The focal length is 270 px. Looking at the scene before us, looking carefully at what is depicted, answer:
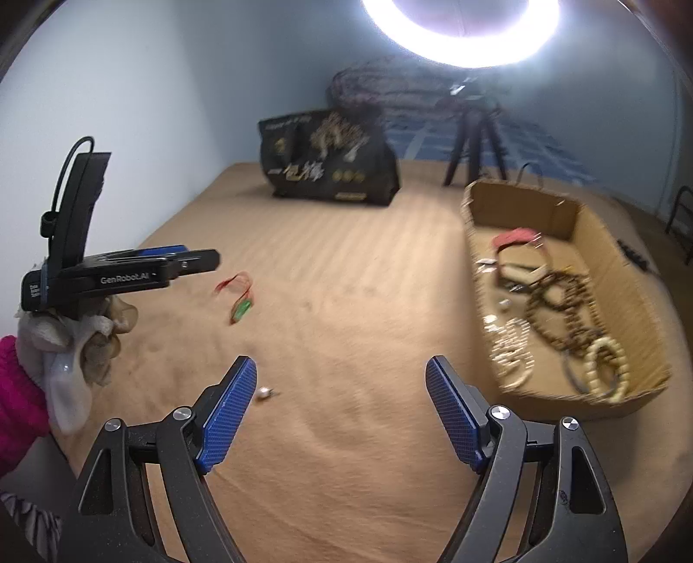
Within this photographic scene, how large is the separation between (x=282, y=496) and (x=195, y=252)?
194 millimetres

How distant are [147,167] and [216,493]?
24.10 inches

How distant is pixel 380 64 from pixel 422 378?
3.697 feet

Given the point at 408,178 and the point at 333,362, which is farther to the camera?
the point at 408,178

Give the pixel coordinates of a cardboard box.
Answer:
[607, 403]

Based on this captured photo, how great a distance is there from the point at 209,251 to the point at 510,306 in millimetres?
267

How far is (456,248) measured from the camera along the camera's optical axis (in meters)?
0.284

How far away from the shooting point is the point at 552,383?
0.145m

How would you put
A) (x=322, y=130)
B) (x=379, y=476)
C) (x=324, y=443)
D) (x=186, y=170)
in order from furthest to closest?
(x=186, y=170), (x=322, y=130), (x=324, y=443), (x=379, y=476)

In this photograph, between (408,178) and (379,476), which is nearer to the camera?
(379,476)

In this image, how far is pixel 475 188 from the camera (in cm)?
27.1

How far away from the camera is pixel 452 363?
0.614 feet

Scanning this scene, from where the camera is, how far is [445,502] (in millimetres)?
116

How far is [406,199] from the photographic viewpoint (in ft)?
1.258

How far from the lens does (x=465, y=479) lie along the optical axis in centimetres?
12.4

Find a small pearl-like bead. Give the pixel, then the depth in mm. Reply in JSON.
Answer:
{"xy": [263, 393], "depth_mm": 192}

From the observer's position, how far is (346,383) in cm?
19.3

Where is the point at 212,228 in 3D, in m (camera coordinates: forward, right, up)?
(0.423, -0.225, 0.105)

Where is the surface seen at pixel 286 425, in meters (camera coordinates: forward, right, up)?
(0.174, -0.039, -0.101)
